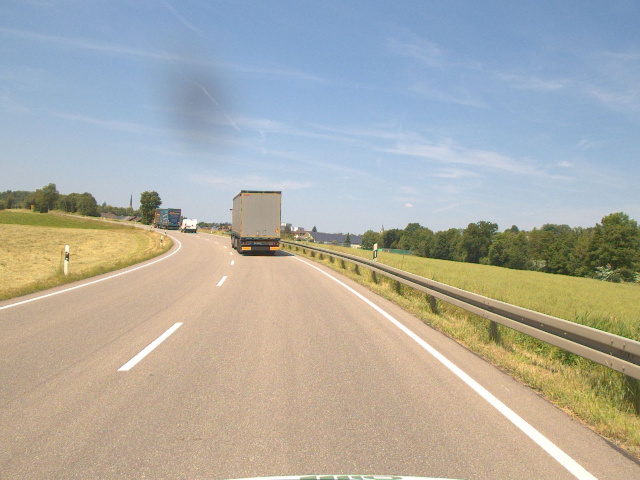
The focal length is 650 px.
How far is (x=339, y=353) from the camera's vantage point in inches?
333

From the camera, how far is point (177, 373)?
721cm

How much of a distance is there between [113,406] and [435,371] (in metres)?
3.51

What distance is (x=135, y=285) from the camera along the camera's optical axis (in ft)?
61.6

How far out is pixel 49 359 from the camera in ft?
25.7

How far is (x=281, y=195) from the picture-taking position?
40.5m

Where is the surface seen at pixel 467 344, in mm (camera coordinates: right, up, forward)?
(2154, -1453, 9483)

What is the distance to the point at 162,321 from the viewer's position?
1141cm

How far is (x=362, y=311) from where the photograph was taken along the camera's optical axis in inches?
519

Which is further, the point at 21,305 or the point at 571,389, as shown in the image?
the point at 21,305

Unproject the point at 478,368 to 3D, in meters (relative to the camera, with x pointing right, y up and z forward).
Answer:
(1.84, -1.43, 7.52)

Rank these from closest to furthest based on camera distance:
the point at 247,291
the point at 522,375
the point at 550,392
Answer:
the point at 550,392
the point at 522,375
the point at 247,291

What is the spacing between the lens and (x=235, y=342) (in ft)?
30.1

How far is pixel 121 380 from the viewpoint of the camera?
6.74m

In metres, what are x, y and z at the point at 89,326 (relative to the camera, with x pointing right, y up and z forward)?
(-3.79, -1.36, 10.63)

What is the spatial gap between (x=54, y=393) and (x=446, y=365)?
4.33m

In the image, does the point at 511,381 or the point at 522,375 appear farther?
the point at 522,375

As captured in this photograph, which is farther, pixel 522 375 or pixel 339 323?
pixel 339 323

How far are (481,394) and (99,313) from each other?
851cm

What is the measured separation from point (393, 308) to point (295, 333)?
3917mm

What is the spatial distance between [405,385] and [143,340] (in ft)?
14.2

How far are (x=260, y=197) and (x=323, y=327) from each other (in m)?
29.9

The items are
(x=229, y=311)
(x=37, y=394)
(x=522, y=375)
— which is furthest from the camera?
(x=229, y=311)
